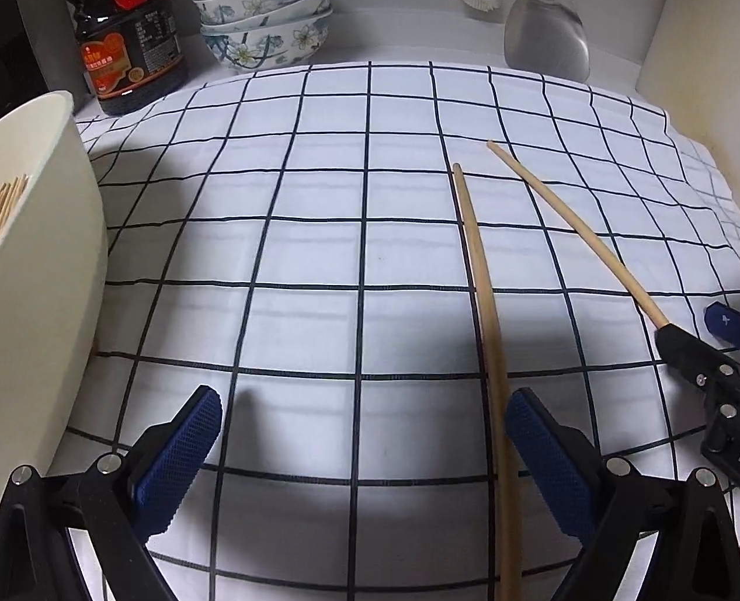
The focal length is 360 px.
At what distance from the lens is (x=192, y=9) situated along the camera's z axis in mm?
250

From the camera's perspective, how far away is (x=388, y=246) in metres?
0.16

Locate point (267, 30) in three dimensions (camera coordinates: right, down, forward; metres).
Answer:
(-0.076, -0.201, 0.203)

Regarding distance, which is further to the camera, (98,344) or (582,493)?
(98,344)

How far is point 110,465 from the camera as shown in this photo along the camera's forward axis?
0.06 meters

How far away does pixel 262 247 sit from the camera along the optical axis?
0.16 metres

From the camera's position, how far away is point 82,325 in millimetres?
110

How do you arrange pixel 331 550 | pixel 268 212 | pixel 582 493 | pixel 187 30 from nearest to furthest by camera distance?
pixel 582 493, pixel 331 550, pixel 268 212, pixel 187 30

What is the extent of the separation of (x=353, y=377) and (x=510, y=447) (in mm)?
63

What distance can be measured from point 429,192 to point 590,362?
0.12m

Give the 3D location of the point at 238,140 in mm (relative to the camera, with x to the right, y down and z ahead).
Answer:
(-85, -103, 204)

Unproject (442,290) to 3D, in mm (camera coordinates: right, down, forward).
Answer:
(30, -4, 148)

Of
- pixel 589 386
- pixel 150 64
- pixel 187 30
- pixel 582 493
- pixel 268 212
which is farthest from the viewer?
pixel 187 30

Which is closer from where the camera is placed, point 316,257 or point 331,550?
point 331,550

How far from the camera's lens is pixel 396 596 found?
8.7cm

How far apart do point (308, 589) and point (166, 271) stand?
0.15 meters

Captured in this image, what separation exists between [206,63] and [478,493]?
1.385 feet

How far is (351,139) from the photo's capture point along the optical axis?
203 mm

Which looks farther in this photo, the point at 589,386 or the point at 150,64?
the point at 150,64

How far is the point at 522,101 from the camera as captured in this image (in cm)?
22.3

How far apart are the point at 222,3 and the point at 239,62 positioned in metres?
0.06

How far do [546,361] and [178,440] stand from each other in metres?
0.13

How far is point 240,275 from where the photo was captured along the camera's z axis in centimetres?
15.0
